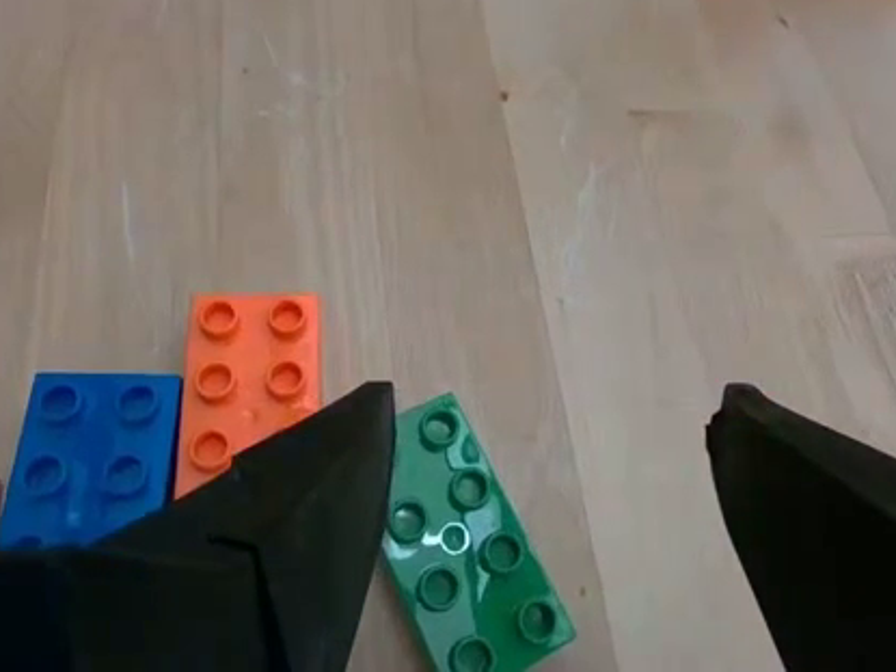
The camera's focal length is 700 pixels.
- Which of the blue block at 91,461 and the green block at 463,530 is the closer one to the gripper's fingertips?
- The green block
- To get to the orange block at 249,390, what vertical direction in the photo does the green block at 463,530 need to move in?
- Up
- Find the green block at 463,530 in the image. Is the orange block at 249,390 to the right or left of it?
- Left
